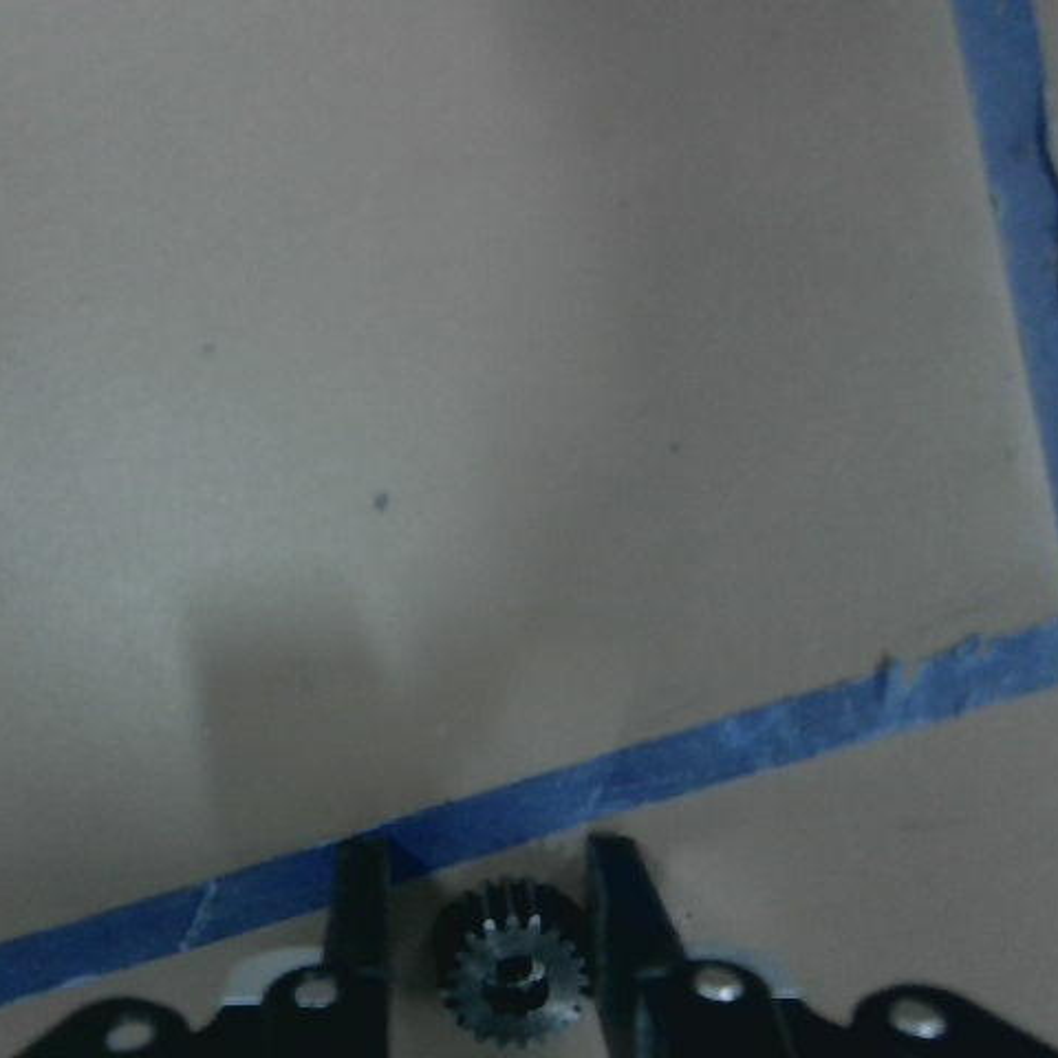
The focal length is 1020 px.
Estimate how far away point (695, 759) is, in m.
0.15
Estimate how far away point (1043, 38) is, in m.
0.13
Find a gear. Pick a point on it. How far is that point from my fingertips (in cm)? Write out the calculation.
Where the fingertips would meet: pixel (486, 899), depth ≈ 16.0 cm
Gear: pixel (512, 968), depth ≈ 14.9 cm
Forward = object depth - fingertip depth = 14.9 - 16.0 = -1.1 cm
Right of the fingertips ≈ 0.3 cm
Down from the fingertips ≈ 0.6 cm
Total distance = sqrt(forward^2 + right^2 + down^2) = sqrt((-1.1)^2 + 0.3^2 + 0.6^2) = 1.3 cm
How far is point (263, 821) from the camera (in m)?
0.15
